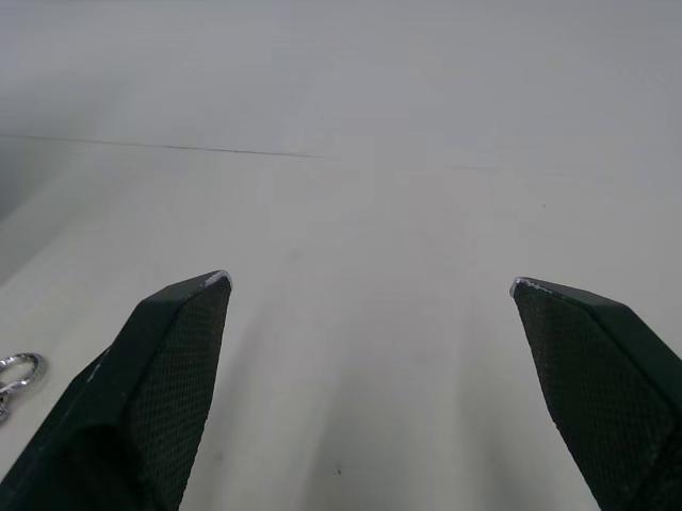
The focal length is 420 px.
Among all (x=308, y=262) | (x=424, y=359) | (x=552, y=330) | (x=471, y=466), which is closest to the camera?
(x=552, y=330)

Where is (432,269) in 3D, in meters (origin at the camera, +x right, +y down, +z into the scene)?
(0.035, 0.006, 0.163)

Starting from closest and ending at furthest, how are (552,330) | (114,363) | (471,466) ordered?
(114,363) < (552,330) < (471,466)

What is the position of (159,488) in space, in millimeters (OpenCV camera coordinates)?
(-28, 36, 63)

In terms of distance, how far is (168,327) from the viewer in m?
0.068

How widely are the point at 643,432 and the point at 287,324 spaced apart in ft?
0.352

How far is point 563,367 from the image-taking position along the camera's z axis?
0.081 metres

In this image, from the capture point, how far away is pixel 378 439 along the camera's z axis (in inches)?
4.68

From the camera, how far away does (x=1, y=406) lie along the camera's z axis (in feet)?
0.431

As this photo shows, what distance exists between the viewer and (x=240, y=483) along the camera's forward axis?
109mm

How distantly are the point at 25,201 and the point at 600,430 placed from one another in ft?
0.885

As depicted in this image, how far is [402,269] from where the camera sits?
165mm

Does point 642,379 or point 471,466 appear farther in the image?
point 471,466

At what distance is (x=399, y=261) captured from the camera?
169mm

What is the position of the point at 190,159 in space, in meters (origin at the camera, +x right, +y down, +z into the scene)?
(-0.088, -0.056, 0.238)

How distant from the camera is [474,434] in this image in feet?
0.378

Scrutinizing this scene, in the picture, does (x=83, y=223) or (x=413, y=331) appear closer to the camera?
(x=413, y=331)

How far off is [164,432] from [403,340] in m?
0.090

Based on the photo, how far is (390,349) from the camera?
0.455 ft

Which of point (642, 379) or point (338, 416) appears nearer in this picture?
point (642, 379)

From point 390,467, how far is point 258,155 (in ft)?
0.589

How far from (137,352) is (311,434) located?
7.3 cm

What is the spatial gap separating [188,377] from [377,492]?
0.212 feet
